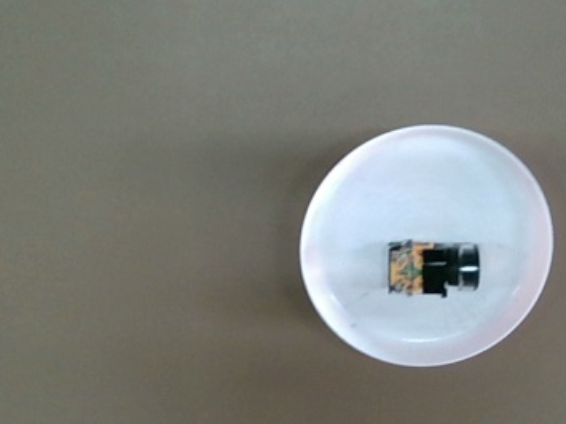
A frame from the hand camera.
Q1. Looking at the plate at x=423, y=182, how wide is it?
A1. Something like 18.6 centimetres.

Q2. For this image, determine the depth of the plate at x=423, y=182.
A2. 45.2 centimetres.

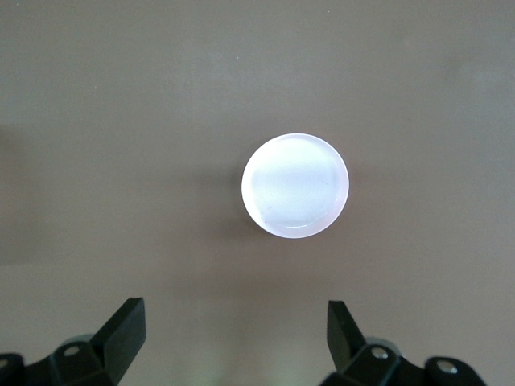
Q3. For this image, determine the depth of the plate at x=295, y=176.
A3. 54.9 centimetres.

